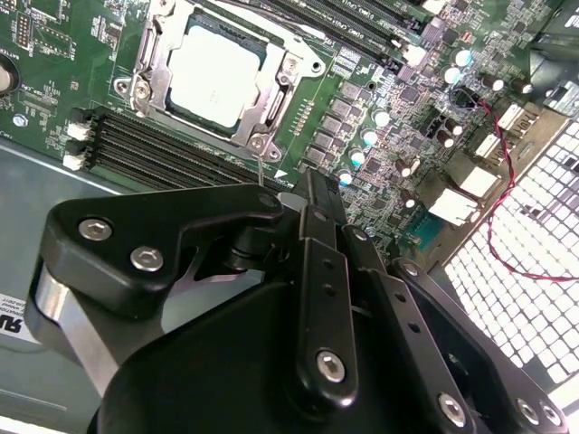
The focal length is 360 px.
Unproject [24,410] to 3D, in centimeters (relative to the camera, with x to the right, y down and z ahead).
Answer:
(-8.5, 6.3, 11.4)

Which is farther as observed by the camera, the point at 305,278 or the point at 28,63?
the point at 28,63

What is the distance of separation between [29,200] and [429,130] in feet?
0.728

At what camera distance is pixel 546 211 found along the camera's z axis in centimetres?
16.0

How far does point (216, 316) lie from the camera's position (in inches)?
2.83

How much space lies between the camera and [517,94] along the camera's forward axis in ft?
0.633

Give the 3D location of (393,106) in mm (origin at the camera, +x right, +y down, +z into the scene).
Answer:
(60, -61, 201)

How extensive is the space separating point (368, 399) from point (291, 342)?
0.019m

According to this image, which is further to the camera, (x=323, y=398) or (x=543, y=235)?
(x=543, y=235)

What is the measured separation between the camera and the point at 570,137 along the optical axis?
0.539 feet

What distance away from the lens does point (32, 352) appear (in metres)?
0.133

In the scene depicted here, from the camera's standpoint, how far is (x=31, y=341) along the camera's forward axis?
0.136 metres

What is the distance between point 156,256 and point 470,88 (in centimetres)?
19.2

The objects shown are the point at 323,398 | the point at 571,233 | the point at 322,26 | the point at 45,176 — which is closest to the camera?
the point at 323,398

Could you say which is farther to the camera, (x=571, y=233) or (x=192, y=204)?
(x=571, y=233)

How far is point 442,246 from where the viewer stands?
21.8 centimetres

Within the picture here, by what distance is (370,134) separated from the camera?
0.660 feet

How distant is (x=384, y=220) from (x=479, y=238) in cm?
6.1

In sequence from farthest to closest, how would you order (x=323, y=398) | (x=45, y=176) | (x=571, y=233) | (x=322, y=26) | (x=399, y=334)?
(x=45, y=176)
(x=322, y=26)
(x=571, y=233)
(x=399, y=334)
(x=323, y=398)

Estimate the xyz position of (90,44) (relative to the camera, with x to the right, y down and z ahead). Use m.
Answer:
(-0.106, -0.092, 0.190)

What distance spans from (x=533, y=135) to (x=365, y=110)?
0.087m

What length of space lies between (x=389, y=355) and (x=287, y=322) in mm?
23

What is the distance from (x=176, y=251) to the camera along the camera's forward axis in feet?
0.251
